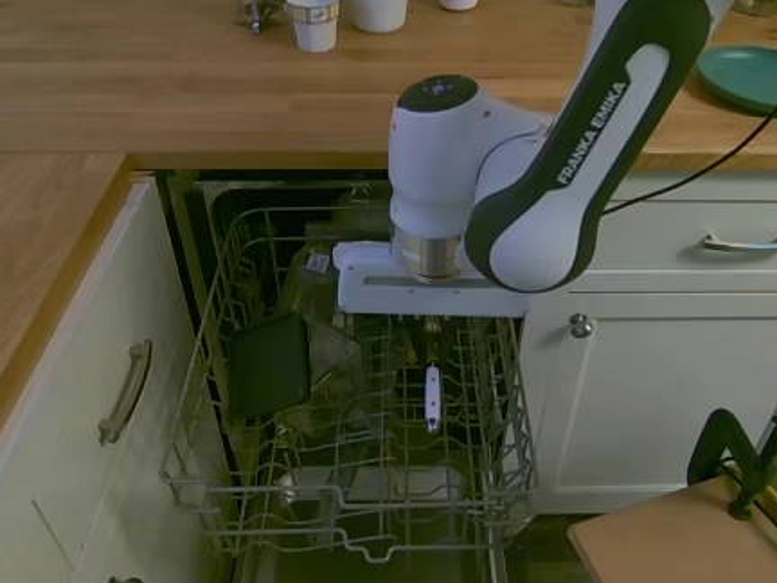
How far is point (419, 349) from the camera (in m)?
0.791
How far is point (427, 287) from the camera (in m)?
0.726
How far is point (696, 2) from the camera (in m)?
0.461
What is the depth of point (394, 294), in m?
0.734
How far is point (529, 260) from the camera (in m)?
0.542
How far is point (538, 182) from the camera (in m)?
0.522
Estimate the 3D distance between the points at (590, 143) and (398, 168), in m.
0.185
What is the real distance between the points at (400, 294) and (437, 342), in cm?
8.6
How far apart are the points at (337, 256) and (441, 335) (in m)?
0.148
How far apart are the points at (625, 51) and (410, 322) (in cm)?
39.1
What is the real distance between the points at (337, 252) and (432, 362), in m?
0.179
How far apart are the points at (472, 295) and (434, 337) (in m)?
0.079
